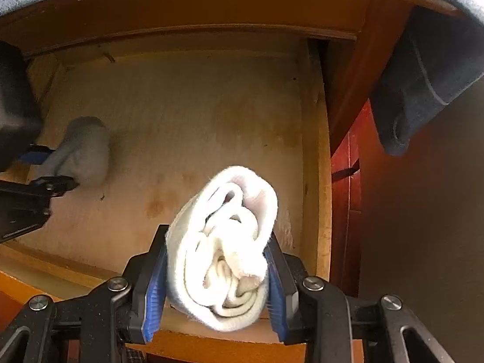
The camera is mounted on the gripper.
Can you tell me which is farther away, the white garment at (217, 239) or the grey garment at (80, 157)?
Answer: grey garment
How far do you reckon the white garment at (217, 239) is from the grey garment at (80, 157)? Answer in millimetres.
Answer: 190
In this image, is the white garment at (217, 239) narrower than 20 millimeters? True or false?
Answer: False
